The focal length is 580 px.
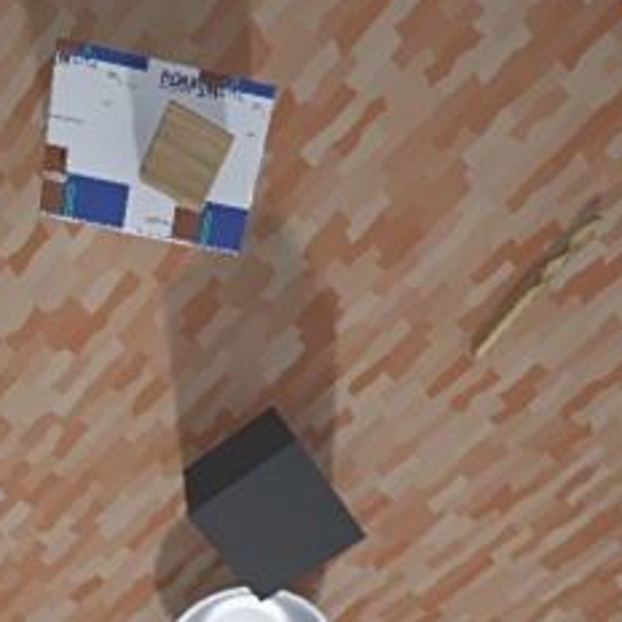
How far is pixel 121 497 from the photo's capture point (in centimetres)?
31.4

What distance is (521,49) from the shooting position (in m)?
0.342

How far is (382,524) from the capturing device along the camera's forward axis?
35.5cm

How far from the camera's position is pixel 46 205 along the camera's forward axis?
0.235m

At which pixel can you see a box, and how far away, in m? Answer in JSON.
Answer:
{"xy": [119, 130], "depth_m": 0.240}

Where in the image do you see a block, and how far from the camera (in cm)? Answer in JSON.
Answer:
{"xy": [266, 508], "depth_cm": 26.9}
